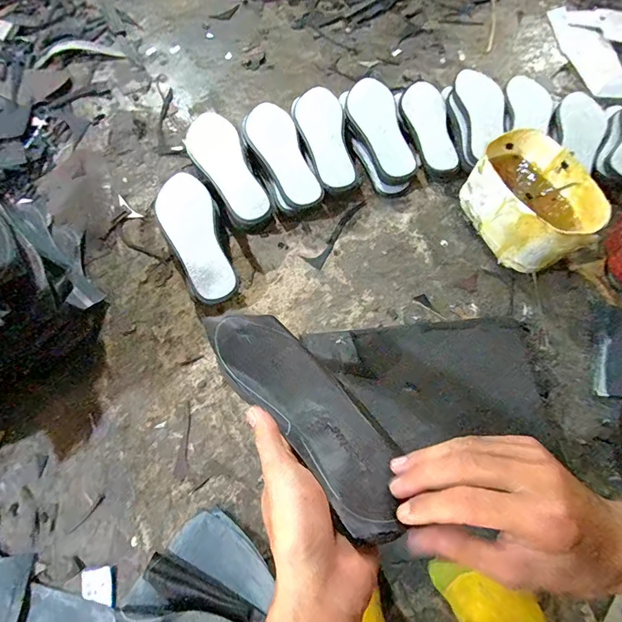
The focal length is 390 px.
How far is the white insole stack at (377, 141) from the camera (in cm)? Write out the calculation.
Edge pixels: (359, 80), (399, 193)
Real size ≈ 22.9 cm
Size in the image = sqrt((399 - 359)^2 + (193 - 80)^2) = 120 px
Distance = focal length * real size / size in the image = 390 * 22.9 / 120 = 74.4 cm
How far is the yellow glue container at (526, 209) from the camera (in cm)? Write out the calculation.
Edge pixels: (491, 141), (573, 253)
Real size ≈ 22.7 cm
Size in the image = sqrt((573 - 491)^2 + (253 - 141)^2) = 139 px
Distance = focal length * real size / size in the image = 390 * 22.7 / 139 = 63.7 cm
